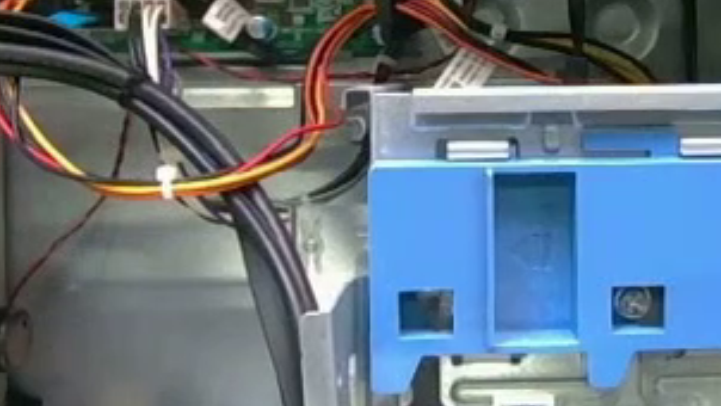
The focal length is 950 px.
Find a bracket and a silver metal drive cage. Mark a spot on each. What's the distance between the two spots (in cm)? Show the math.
Bracket: at (564, 268), depth ≈ 19.5 cm
Silver metal drive cage: at (564, 120), depth ≈ 19.6 cm
Gap in the image plane ≈ 3.0 cm
Depth gap = 19.6 - 19.5 = 0.1 cm
Total distance = √(gap in the image plane² + depth gap²) = √(3.0² + 0.1²) = 3.0 cm
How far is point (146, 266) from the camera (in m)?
0.356
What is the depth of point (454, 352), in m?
0.188
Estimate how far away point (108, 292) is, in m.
0.355
